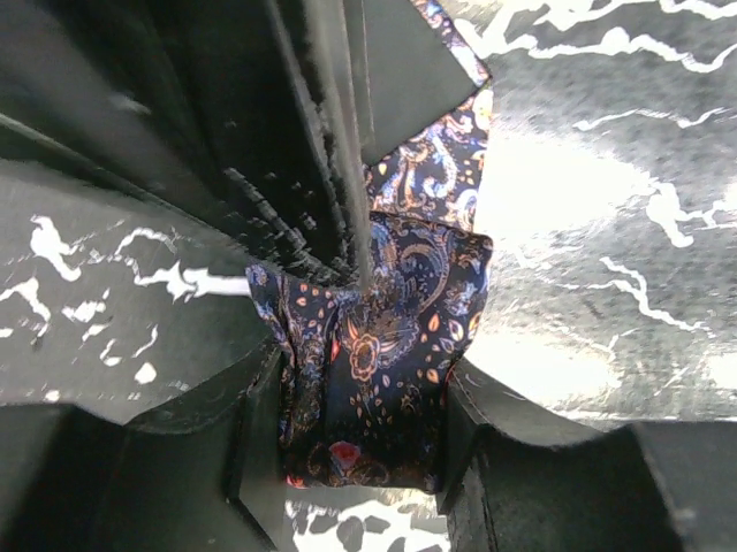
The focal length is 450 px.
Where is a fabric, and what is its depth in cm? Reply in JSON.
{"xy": [372, 355], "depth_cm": 10.3}
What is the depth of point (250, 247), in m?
0.083
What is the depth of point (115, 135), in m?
0.059
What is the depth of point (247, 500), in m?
0.065
